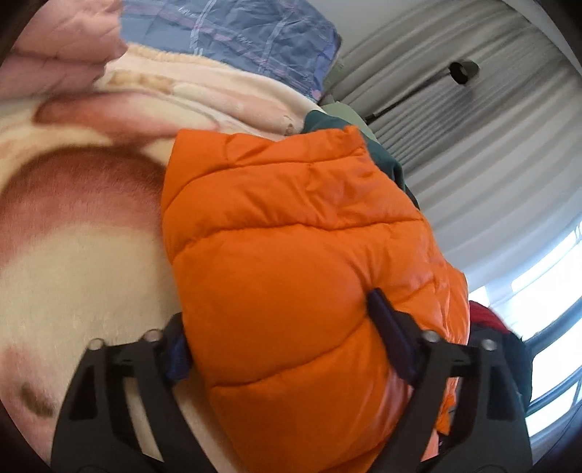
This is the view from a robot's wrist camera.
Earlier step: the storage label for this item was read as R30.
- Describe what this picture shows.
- A gripper with black fingers is at a puffy orange quilted item lying on a soft patterned beige and brown fabric, with other fabrics at the top and pale curtain-like folds on the right.
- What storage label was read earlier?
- R30
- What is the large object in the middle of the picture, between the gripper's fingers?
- It is a shiny orange puffy, quilted item that looks like a folded jacket.
- Which of the spot at 131,200 and the spot at 223,270 is at the front, depth-wise?
- The spot at 223,270
- What depth would a depth sensor at the camera report for the folded orange puffer jacket at 291,262 in centimetres?
- 9.0 centimetres
- Measured from the camera, is the spot at 259,356 farther than the spot at 321,181? Answer yes or no.
- No
- What's the depth of the spot at 395,317 in this frame in centimetres?
- 8.6 centimetres
